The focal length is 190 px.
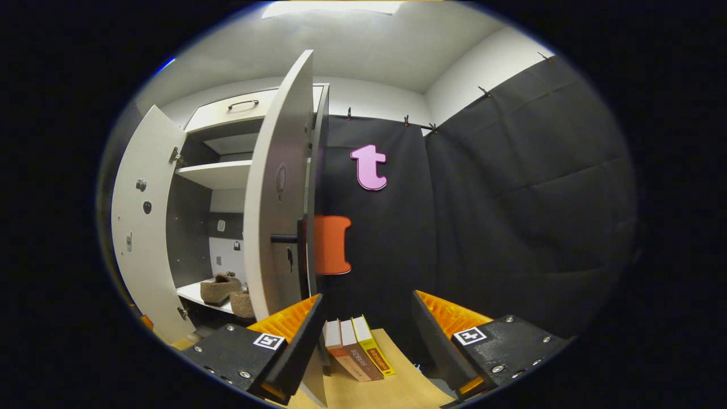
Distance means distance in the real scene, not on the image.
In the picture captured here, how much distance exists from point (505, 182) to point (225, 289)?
3.319 ft

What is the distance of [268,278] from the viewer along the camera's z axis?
0.457 feet

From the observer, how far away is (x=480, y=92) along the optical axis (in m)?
0.89

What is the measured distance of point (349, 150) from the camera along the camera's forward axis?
2.789 feet

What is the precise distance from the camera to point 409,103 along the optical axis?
4.940 ft

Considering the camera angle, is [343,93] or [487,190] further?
[343,93]

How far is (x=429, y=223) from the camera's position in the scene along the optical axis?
2.744ft

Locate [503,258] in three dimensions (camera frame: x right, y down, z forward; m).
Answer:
(0.525, 0.213, 0.518)

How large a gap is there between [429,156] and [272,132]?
0.96 meters

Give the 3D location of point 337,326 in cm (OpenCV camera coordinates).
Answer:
(-8.5, 40.3, 44.0)

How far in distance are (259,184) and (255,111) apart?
41.0 cm

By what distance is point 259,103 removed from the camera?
0.36 m

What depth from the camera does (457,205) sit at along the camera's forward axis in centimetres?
76.3

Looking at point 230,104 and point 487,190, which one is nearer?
point 230,104

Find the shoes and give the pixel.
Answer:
(218, 288)

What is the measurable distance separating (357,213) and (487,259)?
60.5 cm

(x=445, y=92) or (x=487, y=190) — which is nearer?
(x=487, y=190)

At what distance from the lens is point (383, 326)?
0.72 meters
